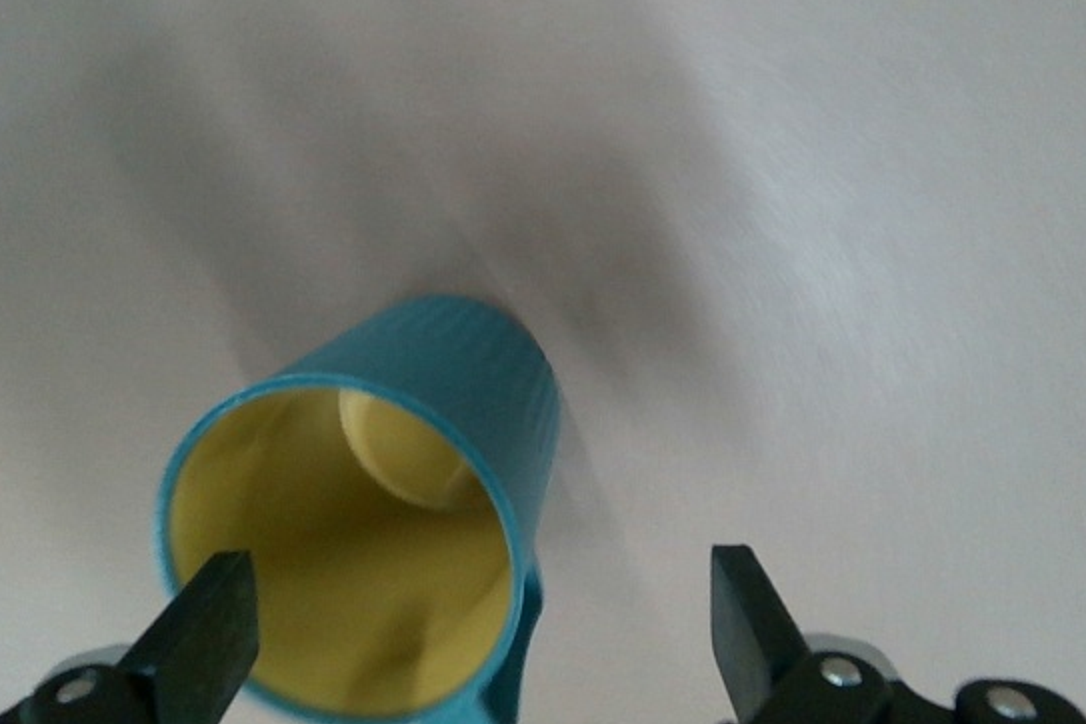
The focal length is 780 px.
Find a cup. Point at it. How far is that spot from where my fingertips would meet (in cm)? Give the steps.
Where the fingertips would meet: pixel (483, 561), depth ≈ 16.4 cm
Cup: pixel (377, 475), depth ≈ 24.1 cm
Ahead = object depth - fingertip depth = 24.1 - 16.4 = 7.7 cm
Right of the fingertips ≈ -3.8 cm
Down from the fingertips ≈ 0.1 cm
Straight-line distance = √(ahead² + right² + down²) = √(7.7² + (-3.8)² + 0.1²) = 8.6 cm
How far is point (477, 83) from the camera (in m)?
0.23
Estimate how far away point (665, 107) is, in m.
0.23
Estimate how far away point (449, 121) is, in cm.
23.6
